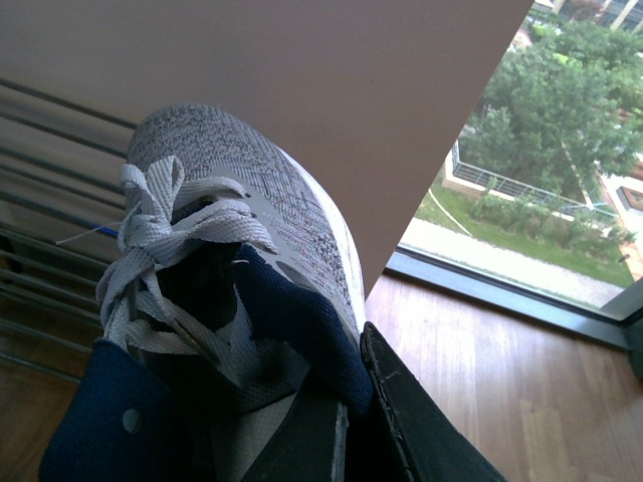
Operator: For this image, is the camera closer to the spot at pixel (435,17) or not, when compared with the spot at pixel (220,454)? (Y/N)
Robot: N
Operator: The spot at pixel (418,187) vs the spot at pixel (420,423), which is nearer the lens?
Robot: spot at pixel (420,423)
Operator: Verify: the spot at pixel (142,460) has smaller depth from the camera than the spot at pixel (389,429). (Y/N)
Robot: N
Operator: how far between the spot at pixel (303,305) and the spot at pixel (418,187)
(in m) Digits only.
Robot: 0.439
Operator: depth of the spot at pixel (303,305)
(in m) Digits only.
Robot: 0.078
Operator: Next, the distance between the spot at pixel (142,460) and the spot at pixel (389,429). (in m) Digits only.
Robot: 0.063
